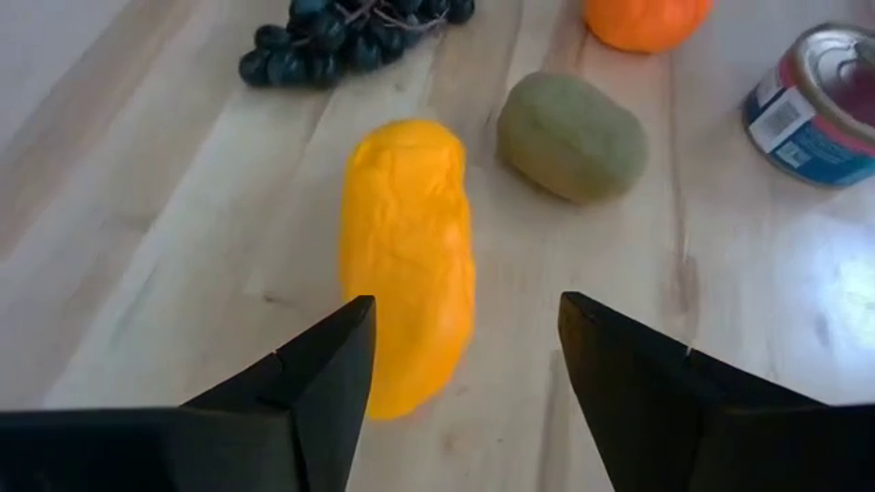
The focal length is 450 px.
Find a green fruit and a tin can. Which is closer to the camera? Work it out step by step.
Green fruit: at (572, 138), depth ≈ 18.9 cm
Tin can: at (810, 104), depth ≈ 22.2 cm
Depths: 18.9 < 22.2
Closer: green fruit
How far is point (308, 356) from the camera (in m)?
0.07
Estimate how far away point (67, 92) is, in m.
0.21
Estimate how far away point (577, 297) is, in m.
0.10
